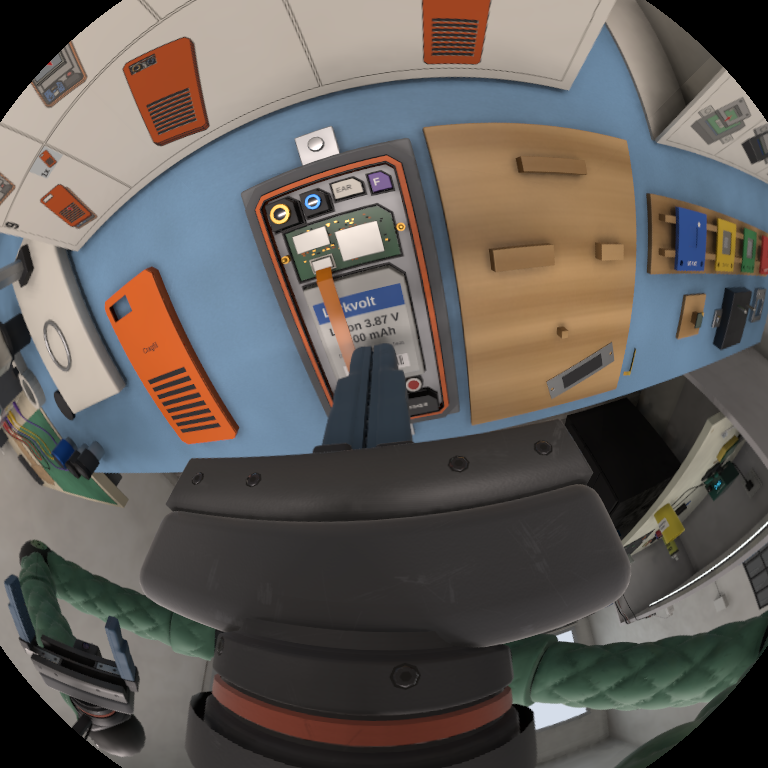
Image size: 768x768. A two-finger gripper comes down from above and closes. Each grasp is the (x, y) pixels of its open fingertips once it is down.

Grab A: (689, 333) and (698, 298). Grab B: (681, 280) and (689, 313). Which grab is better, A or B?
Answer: A

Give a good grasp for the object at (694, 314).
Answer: [[689, 334], [696, 297]]

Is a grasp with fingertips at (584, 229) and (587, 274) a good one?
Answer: No

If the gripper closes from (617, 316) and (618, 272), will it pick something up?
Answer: No

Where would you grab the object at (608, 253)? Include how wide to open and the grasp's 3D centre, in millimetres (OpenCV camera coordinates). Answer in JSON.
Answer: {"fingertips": [[606, 227], [606, 272]], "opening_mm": 35, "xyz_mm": [162, -97, 141]}

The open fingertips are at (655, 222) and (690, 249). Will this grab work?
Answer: No

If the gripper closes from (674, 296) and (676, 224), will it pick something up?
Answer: No

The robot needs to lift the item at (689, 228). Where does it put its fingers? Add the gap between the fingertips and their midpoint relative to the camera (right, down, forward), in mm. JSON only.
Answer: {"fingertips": [[677, 278], [678, 195]], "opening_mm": 78, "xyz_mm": [260, -128, 120]}

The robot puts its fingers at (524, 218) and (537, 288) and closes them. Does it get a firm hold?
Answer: Yes

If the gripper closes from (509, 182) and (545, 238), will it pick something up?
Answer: No

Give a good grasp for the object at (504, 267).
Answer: [[517, 228], [523, 282]]

